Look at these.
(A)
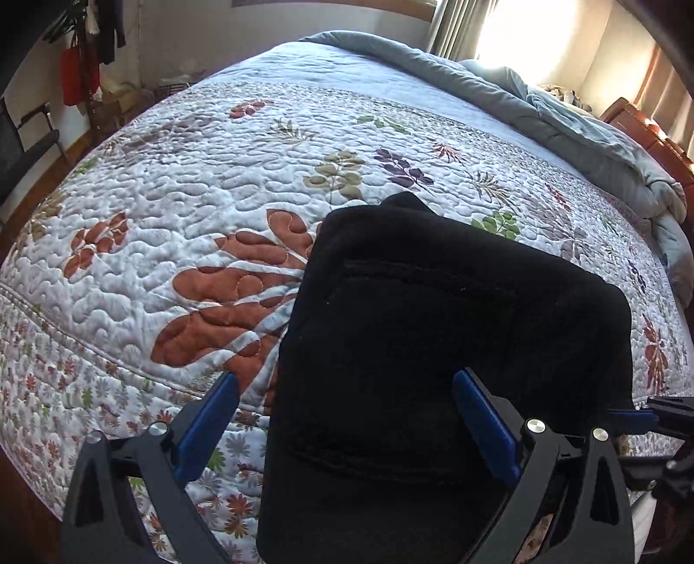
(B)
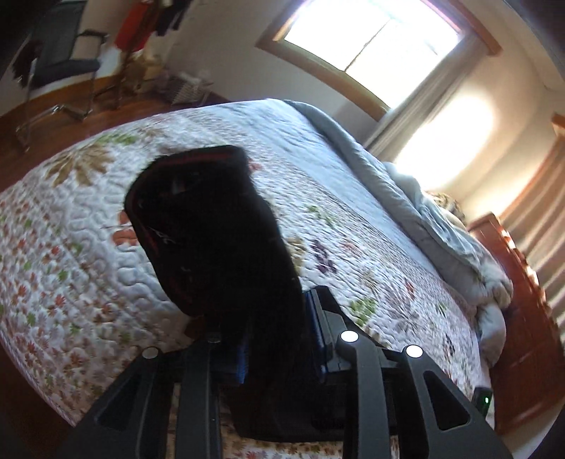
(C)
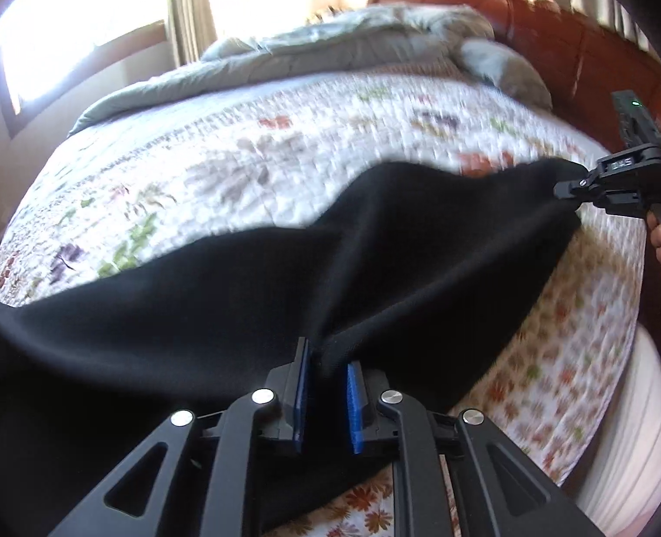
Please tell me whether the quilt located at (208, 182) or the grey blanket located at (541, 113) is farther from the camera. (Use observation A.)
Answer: grey blanket
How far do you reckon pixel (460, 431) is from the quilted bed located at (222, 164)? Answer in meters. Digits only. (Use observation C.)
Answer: 0.335
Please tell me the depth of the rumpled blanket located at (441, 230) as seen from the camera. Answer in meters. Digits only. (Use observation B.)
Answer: 0.923
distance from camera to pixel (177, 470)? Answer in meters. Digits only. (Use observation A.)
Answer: 0.053
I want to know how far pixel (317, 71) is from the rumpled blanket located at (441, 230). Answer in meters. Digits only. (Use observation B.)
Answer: 1.634
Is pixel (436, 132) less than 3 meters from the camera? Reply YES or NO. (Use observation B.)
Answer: YES
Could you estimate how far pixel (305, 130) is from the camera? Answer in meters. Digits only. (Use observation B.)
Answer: 1.075
